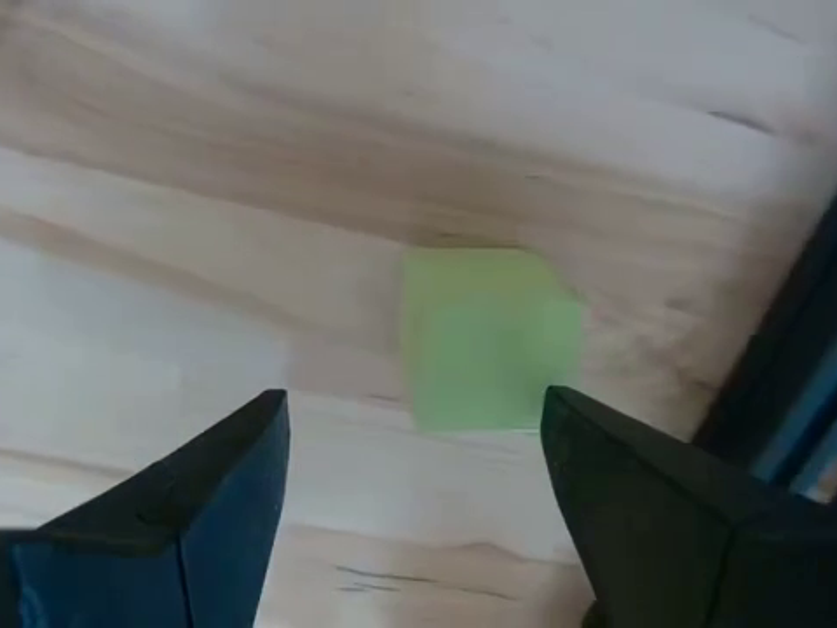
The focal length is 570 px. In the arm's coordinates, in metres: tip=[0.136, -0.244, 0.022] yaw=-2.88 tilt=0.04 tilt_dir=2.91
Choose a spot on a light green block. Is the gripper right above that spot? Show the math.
Light green block: at (490, 334)
Spot straight below the gripper: (417, 414)
Offset right in the image: about 0.012 m
Offset up in the image: about 0.018 m
Image right, in the arm's axes = (cos(yaw), sin(yaw)) = (cos(-2.88), sin(-2.88)) = (-0.966, -0.259)
Image up, in the arm's axes = (-sin(yaw), cos(yaw)) = (0.259, -0.966)
Move = offset right * image right + offset up * image up = 0.012 * (-0.966, -0.259) + 0.018 * (0.259, -0.966) = (-0.007, -0.020) m
New position = tip + move = (0.136, -0.244) + (-0.007, -0.020) = (0.129, -0.264) m
Distance to move = sqrt((-0.007)^2 + (-0.020)^2) = 0.021 m
Lined up (within 0.02 m)? 0.021 >= 0.02, so no
